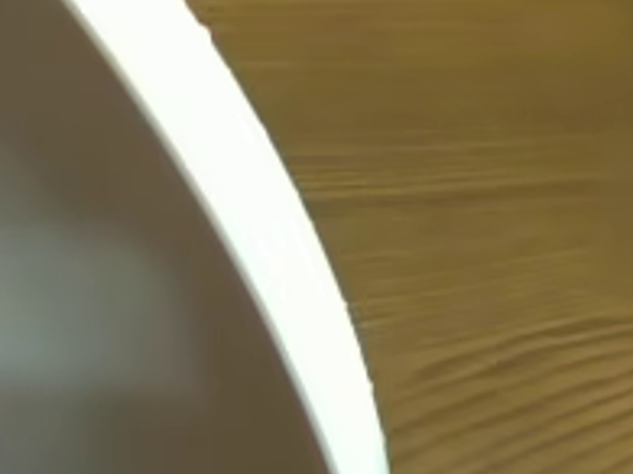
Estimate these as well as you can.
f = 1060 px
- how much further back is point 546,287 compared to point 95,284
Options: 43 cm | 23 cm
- 43 cm
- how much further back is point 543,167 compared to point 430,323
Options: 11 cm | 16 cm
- 11 cm
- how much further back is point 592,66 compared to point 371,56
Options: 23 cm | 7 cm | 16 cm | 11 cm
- 11 cm
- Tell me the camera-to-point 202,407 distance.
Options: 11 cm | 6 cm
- 11 cm
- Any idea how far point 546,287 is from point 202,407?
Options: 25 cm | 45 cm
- 45 cm
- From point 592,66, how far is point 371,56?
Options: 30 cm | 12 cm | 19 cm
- 19 cm
